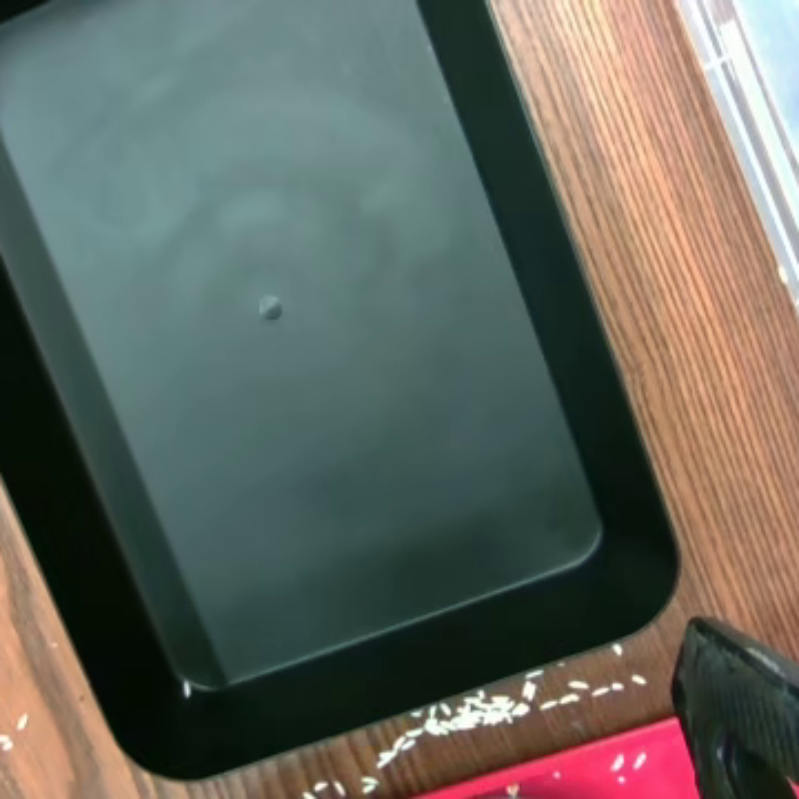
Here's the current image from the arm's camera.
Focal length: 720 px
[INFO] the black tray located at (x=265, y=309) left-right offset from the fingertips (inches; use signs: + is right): -0.9
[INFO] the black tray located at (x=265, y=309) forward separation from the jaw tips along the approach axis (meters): 0.173
